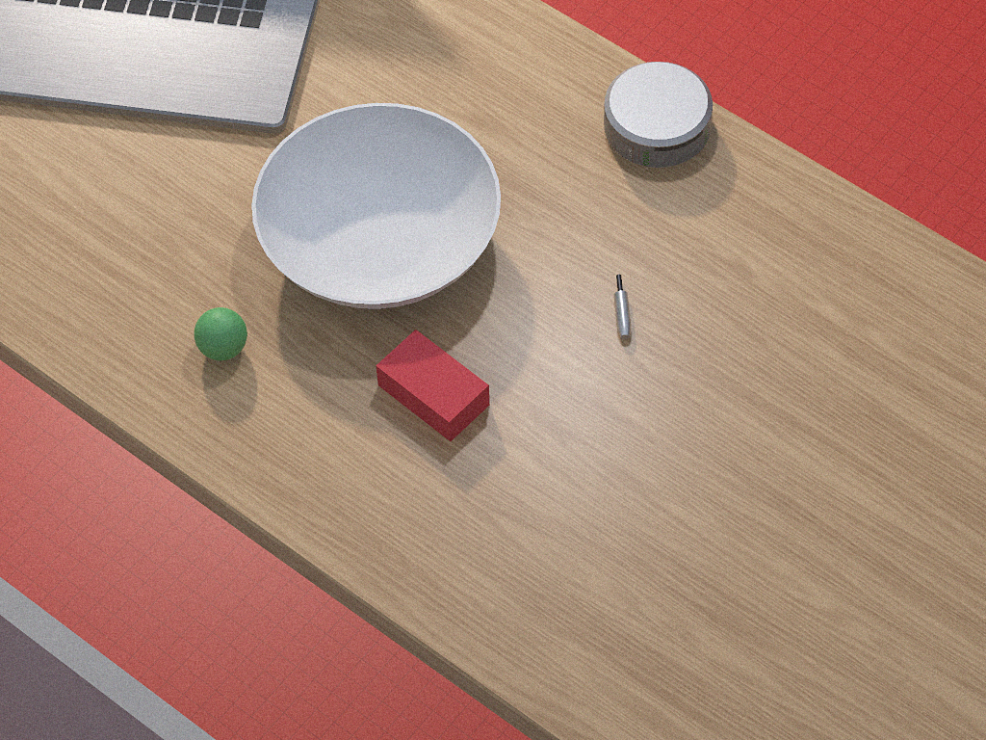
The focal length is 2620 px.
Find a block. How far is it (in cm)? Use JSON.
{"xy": [432, 384], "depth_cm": 192.3}
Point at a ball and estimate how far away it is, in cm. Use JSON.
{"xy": [220, 333], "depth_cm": 194.1}
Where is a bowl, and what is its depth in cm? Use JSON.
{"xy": [376, 204], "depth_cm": 204.2}
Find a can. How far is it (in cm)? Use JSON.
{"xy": [658, 114], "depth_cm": 204.4}
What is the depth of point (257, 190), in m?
1.993
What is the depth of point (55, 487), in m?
2.887
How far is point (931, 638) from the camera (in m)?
1.832
